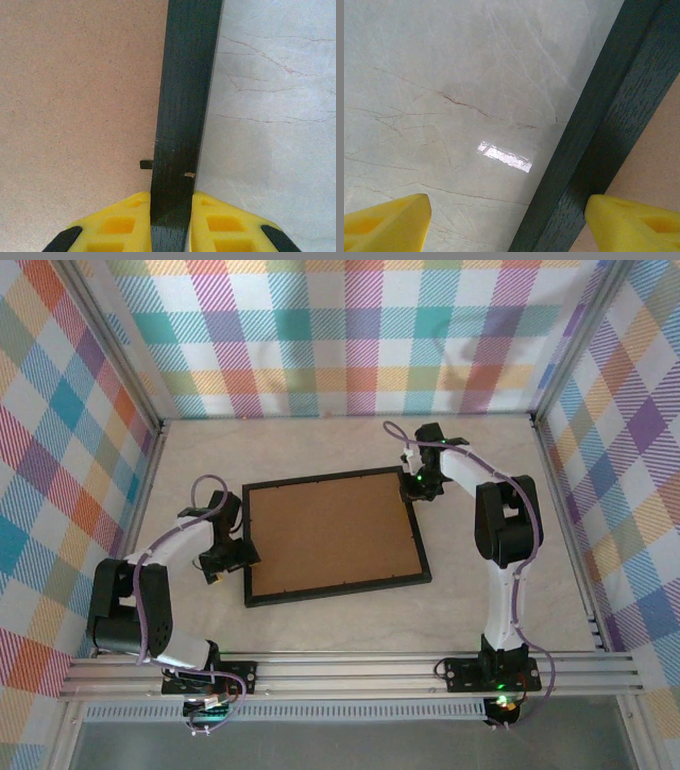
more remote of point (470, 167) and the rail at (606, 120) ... Point (470, 167)
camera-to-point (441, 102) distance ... 97 mm
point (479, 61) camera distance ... 90 mm
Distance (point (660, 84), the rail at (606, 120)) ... 23 mm
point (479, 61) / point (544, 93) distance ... 33 mm
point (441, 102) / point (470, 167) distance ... 38 mm
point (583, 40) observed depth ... 88 mm
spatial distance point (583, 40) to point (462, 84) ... 57 mm
